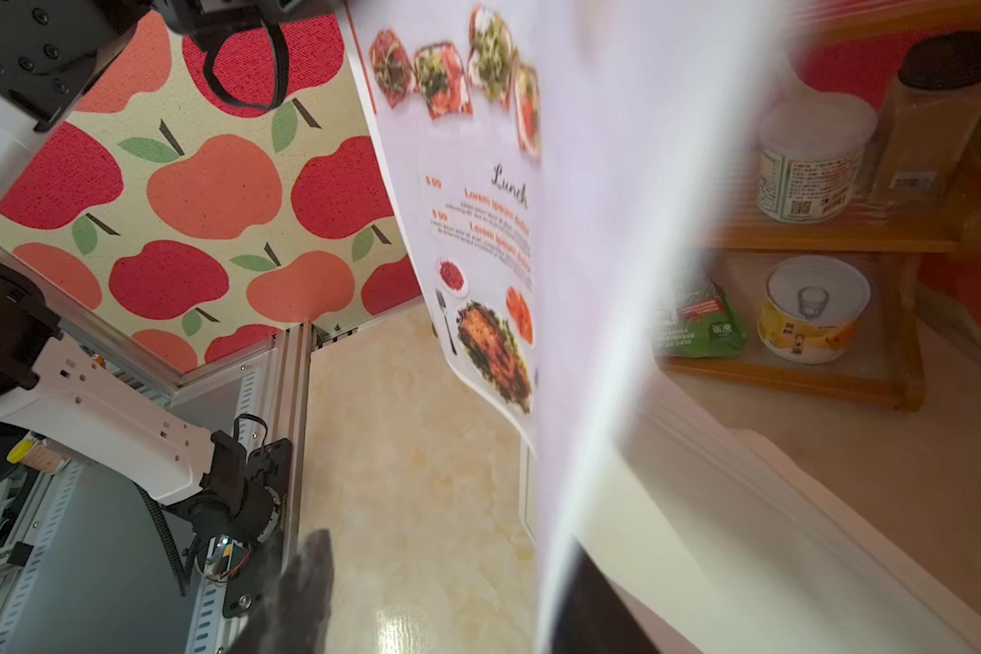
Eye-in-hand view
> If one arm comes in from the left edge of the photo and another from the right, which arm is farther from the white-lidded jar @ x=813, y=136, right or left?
left
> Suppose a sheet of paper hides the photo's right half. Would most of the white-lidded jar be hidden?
yes
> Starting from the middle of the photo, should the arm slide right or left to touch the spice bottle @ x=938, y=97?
right
